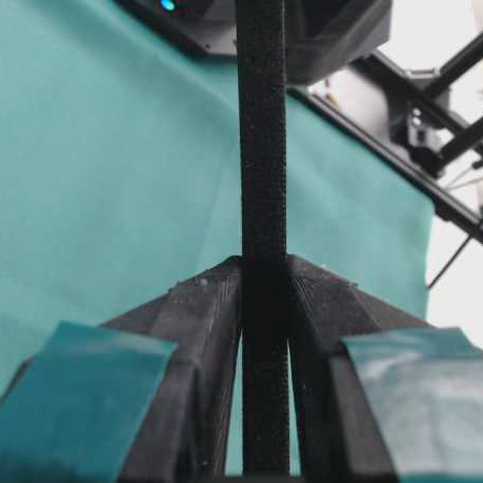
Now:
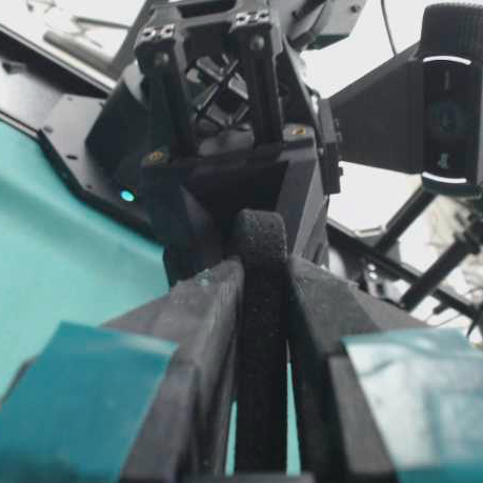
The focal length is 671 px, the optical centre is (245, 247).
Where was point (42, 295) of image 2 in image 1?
[68, 100]
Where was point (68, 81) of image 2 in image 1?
out of view
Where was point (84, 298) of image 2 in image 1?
[111, 109]
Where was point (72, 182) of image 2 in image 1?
out of view
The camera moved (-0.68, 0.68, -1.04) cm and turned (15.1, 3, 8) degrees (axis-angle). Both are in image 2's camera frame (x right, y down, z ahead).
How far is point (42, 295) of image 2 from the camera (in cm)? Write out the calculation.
In image 1: (68, 100)
Lens distortion: small
Without the rotation = (68, 100) rotated by (-15.1, -3, -8) degrees = (27, 306)
Shift in x = 27 - 42 = -15 px
Pixels from centre = 27 - 245 = -218 px
Depth = (focal length × move right - pixels from centre × move ahead) / shift = (671 × (-0.68) - (-218) × (-1.04)) / (-15) = (-456.28 - 226.72) / (-15) = -683 / (-15) = 45.5 cm
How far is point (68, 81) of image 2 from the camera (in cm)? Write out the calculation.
In image 1: out of view, so can't triangulate
Depth ≈ 73.1 cm
